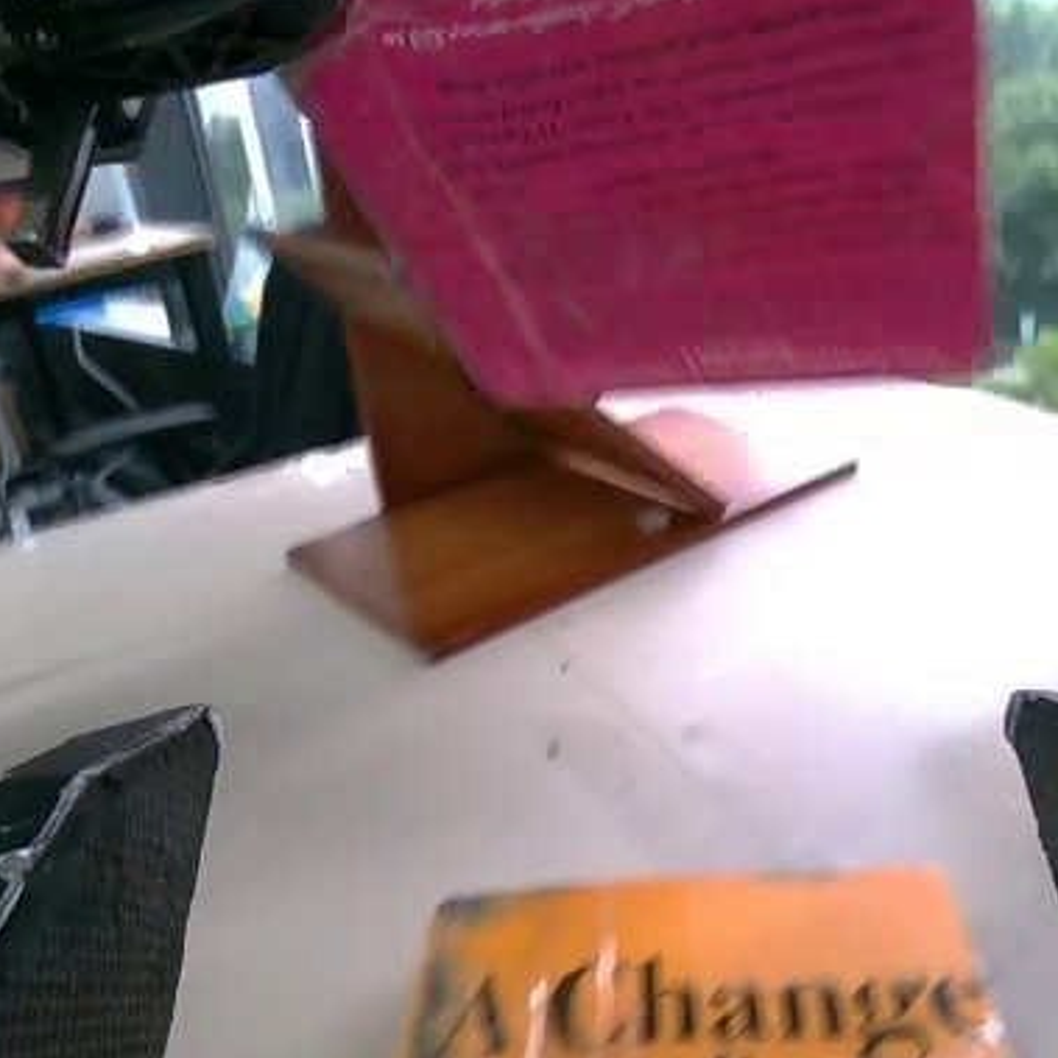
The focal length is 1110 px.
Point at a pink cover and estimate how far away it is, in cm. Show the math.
Location: (665, 140)
Edges: (341, 174), (986, 174)
Size in the image = 986 − 341 = 645 px
Physical size ≈ 16.8 cm
Distance = focal length × physical size ÷ size in the image = 1110 × 16.8 ÷ 645 = 28.9 cm
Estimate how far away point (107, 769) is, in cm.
8.0
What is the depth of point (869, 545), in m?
0.528
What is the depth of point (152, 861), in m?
0.085
